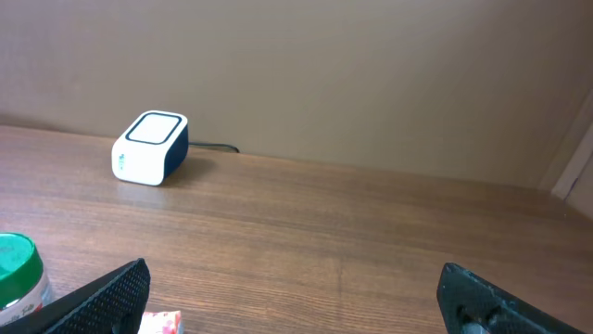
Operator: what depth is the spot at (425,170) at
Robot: 0.646 m
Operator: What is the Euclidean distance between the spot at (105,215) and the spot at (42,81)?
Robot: 0.400 m
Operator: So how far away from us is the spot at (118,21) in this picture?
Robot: 0.546 m
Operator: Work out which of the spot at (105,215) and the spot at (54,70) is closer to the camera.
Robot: the spot at (105,215)
